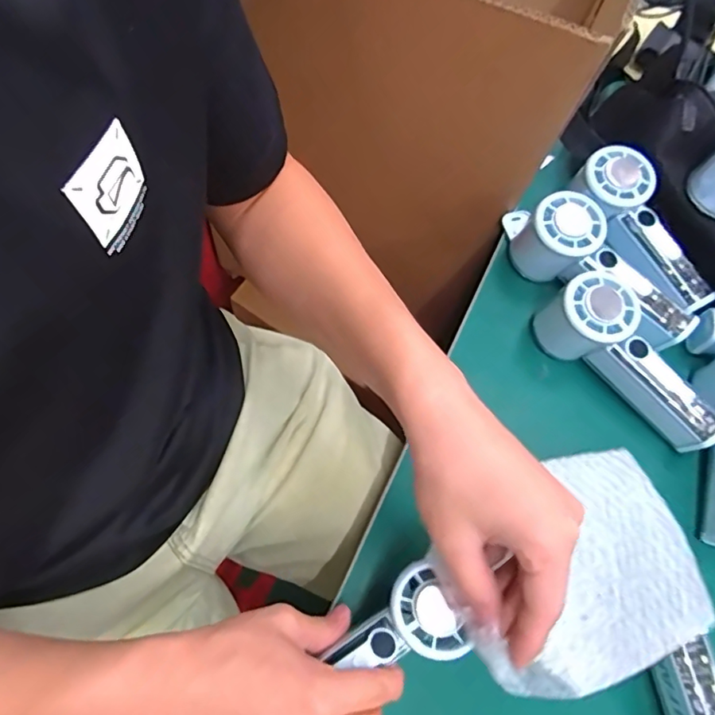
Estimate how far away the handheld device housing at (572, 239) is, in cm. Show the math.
Endpoints: (533, 210), (659, 351)
Real span ~ 15.6 cm
Span in the image = sqrt((659 - 533)**2 + (351 - 210)**2) = 189 px
Focal length ~ 530 px
Depth = focal length * real span / span in the image = 530 * 15.6 / 189 = 43.7 cm
